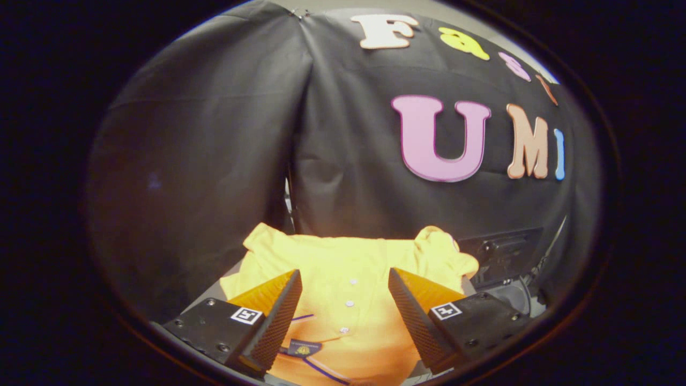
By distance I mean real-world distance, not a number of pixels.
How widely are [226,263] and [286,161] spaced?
0.327 metres

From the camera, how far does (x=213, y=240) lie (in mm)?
279

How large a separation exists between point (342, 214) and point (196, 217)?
416 millimetres

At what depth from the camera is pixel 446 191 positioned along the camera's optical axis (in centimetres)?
47.9

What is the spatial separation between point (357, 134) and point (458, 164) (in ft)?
1.043

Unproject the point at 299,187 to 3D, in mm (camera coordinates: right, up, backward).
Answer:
(-138, 41, -502)

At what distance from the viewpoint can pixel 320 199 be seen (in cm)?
51.8

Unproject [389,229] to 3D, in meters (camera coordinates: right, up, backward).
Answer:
(0.149, -0.113, -0.578)

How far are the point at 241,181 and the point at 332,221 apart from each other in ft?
1.064

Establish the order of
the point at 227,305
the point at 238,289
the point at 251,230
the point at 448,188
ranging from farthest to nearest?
the point at 448,188 > the point at 251,230 > the point at 238,289 > the point at 227,305

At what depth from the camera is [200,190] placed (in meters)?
0.242

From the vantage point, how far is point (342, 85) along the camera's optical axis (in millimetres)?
399

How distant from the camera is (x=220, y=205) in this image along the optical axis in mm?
282

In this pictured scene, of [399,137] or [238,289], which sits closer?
[238,289]

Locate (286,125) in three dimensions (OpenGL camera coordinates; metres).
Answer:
(-0.140, 0.204, -0.363)

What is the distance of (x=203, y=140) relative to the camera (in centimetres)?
22.2

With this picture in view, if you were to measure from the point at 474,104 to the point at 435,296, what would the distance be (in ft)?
1.883

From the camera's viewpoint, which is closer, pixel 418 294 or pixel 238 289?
pixel 418 294

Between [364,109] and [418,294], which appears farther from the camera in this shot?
[364,109]

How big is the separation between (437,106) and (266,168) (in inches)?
19.28

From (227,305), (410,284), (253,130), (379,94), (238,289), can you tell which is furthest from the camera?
(379,94)

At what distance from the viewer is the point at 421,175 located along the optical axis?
0.481 metres

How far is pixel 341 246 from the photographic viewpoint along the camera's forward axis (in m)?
0.309
